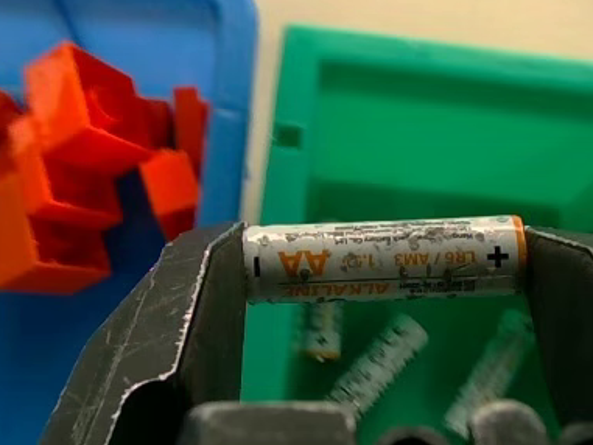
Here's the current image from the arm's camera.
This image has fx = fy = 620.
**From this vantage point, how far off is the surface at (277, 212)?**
The camera is 14.4 centimetres from the surface at (277, 212).

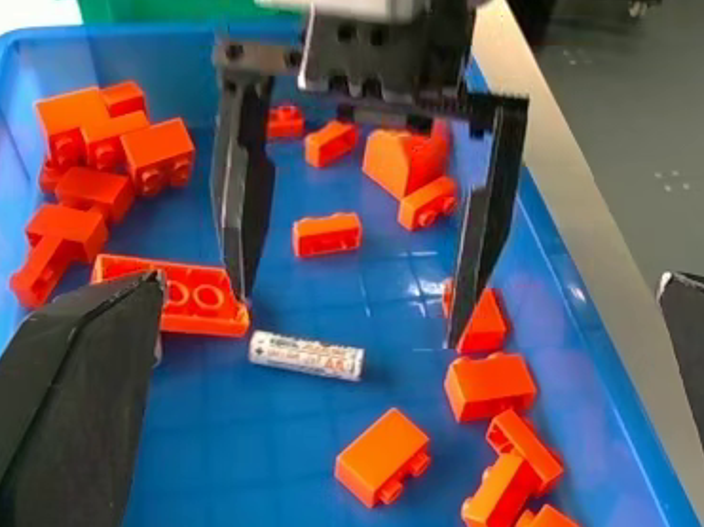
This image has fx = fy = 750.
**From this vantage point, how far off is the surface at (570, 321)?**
The camera is 26.1 centimetres from the surface at (570, 321).

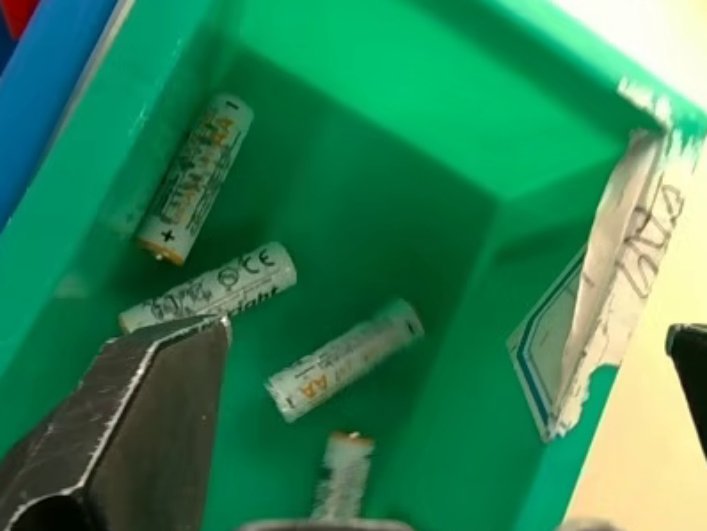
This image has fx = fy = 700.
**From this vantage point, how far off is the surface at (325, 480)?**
The camera is 21.2 centimetres from the surface at (325, 480).

